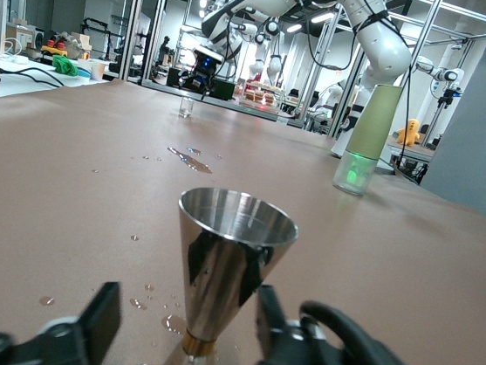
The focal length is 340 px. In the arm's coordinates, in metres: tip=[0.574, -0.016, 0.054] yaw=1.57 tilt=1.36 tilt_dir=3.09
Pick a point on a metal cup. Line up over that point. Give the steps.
Metal cup: at (236, 260)
Spot straight below the gripper: (188, 308)
Error right in the picture ≈ 0.011 m
Error up in the picture ≈ -0.020 m, ignoring height (the point only appears above the landing spot because of the viewpoint)
Picture right, in the arm's axes = (cos(yaw), sin(yaw)) = (cos(1.57), sin(1.57)) = (0.001, 1.000)
Picture up, in the arm's axes = (-sin(yaw), cos(yaw)) = (-1.000, 0.001)
Move = error right × picture right + error up × picture up = 0.011 × (0.001, 1.000) + (-0.020) × (-1.000, 0.001) = (0.020, 0.011) m
New position = tip + move = (0.574, -0.016) + (0.020, 0.011) = (0.594, -0.005) m
Distance to move = √(0.020² + 0.011²) = 0.023 m
Lined up before moving (within 0.02 m)? 0.023 ≥ 0.02, so no
